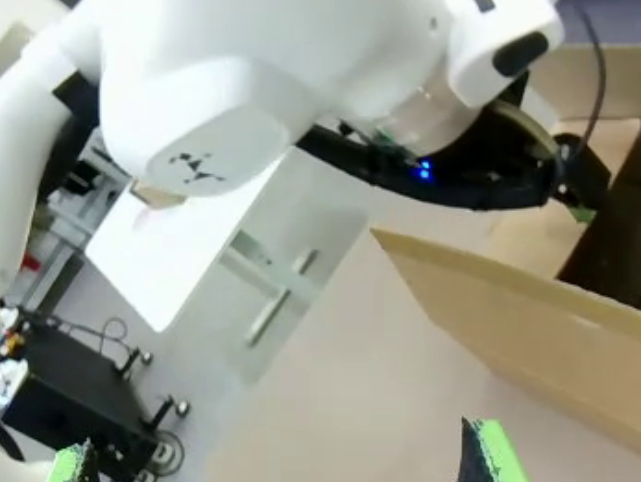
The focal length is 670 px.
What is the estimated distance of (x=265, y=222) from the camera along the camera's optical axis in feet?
10.586

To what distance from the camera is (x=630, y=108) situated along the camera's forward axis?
21.39 inches

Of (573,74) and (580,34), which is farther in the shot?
(580,34)

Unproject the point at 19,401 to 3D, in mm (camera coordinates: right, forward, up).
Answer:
(-1124, 2299, -596)

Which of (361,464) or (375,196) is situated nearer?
(361,464)

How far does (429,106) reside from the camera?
327 mm

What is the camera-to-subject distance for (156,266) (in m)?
1.731

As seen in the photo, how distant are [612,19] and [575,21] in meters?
0.199

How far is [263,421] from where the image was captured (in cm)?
90.6

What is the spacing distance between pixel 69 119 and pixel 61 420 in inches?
90.69

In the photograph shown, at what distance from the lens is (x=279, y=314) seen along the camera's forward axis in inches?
106.82

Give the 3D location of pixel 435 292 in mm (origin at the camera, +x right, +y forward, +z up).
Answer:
(98, 570, -43)

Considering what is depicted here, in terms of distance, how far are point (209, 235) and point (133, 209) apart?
0.682 meters

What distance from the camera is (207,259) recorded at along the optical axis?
1.516 meters

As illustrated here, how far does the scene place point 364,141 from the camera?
0.378m

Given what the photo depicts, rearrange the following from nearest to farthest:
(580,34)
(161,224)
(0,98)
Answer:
(0,98), (161,224), (580,34)

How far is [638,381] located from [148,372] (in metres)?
3.080

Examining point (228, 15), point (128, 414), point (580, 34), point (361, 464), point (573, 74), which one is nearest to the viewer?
point (228, 15)

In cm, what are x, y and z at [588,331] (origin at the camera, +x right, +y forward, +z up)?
(16.4, 38.6, -5.2)

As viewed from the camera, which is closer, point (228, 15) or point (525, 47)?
point (228, 15)

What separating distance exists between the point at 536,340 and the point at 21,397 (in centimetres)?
229.4

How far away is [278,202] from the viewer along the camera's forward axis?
3263mm

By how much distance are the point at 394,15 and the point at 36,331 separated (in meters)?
2.861
